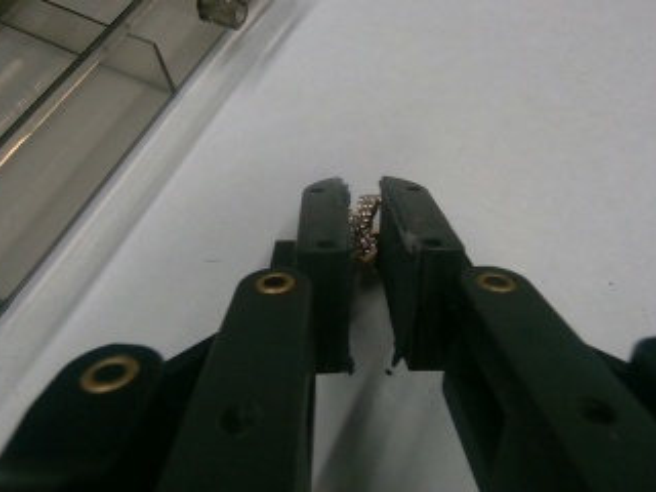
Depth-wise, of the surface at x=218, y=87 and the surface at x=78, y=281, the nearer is the surface at x=78, y=281.
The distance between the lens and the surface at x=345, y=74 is 13.5 cm.
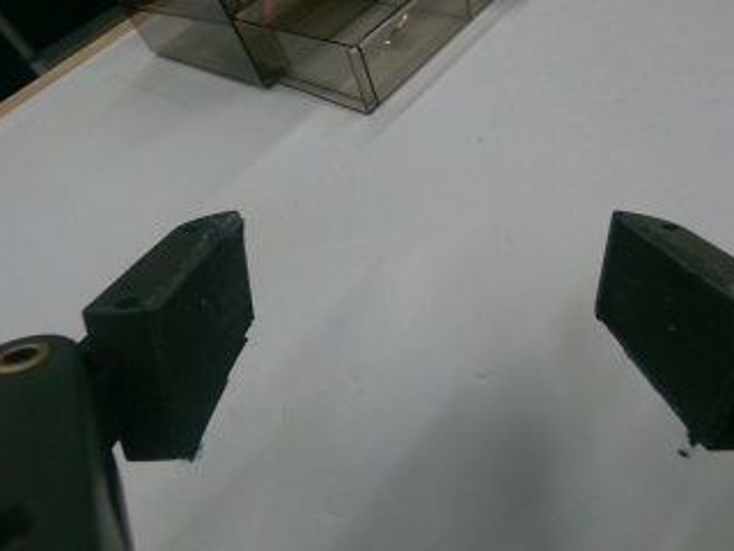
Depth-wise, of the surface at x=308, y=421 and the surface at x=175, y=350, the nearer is the surface at x=175, y=350.
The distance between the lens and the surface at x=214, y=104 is 27.4 cm.
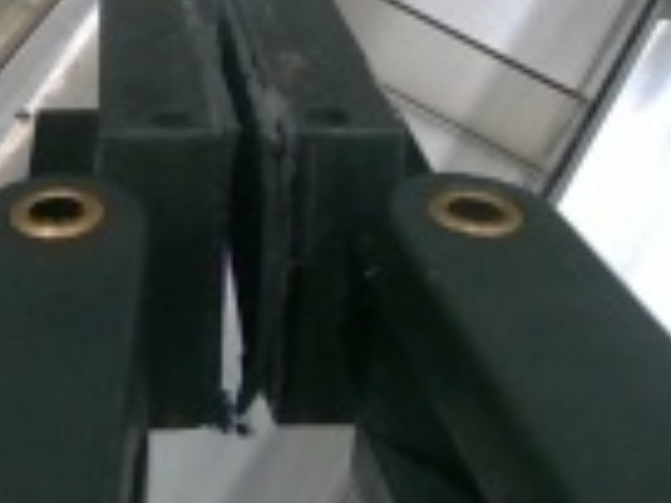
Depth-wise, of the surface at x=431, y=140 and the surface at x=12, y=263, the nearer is the surface at x=12, y=263.
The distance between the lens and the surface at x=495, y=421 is 6.4 cm.
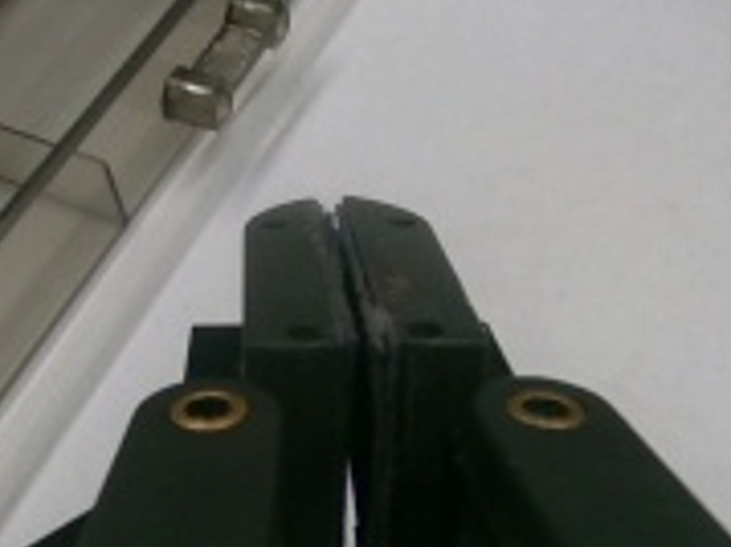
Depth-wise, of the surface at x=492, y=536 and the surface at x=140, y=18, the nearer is the surface at x=492, y=536.
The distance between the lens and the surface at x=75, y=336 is 15.9 cm.
